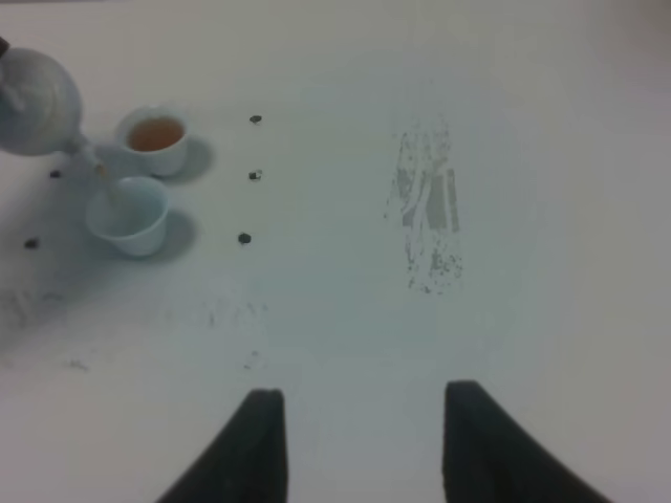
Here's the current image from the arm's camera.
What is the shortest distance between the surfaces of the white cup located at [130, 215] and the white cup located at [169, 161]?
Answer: 2.7 centimeters
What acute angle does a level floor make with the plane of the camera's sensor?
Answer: 39 deg
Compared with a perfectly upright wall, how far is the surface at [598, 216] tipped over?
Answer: 90 deg
